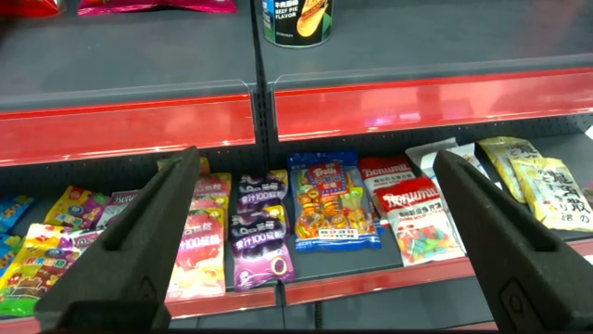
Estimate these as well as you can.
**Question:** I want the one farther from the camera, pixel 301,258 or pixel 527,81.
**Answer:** Pixel 301,258

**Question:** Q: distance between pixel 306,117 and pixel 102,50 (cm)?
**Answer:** 20.6 cm

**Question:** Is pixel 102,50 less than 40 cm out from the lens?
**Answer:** Yes

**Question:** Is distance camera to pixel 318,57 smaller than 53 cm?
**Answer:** Yes

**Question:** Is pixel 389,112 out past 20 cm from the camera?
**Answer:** Yes

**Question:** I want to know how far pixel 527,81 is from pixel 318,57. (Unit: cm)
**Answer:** 17.2 cm

